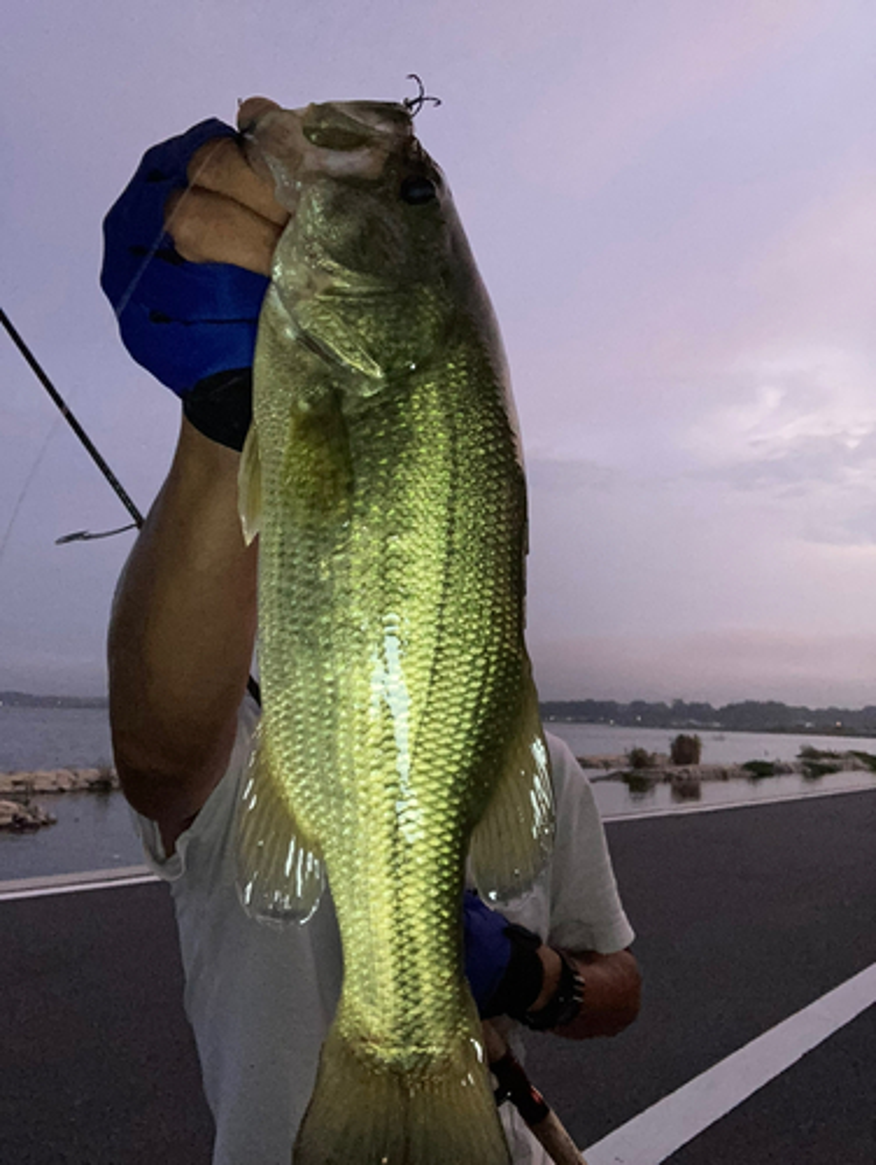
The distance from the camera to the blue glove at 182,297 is 523 mm.
